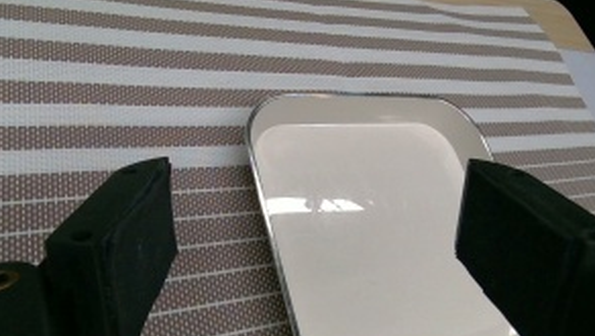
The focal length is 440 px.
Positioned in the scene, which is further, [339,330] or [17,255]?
[339,330]

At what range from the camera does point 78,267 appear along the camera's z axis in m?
0.069

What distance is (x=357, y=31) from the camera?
29.4cm

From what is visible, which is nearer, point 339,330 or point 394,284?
point 339,330

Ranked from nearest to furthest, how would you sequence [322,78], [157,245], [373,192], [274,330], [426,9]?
[157,245] → [274,330] → [373,192] → [322,78] → [426,9]

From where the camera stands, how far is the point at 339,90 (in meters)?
0.262

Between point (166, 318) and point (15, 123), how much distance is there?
3.96 inches

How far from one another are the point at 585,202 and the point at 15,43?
0.352 m

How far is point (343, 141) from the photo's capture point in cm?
24.2

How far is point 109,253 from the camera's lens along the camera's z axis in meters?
0.071

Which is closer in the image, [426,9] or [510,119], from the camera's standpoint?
[510,119]

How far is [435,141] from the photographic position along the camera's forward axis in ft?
0.891

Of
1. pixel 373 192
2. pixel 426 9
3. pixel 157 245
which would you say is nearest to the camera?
pixel 157 245

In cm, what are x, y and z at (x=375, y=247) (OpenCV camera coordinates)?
(3.9, 4.0, 21.9)

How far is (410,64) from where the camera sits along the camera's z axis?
29.9 centimetres

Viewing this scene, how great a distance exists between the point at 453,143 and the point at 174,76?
169mm

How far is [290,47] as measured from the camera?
263 millimetres

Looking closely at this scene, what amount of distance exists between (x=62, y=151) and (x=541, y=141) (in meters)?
0.304

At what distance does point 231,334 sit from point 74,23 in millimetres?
163

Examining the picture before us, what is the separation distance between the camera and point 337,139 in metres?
0.241

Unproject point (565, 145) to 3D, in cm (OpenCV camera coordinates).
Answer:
(19.8, -1.6, 32.9)

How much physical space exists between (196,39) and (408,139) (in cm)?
13.2

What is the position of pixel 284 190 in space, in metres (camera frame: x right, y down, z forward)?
(-0.006, 0.011, 0.213)
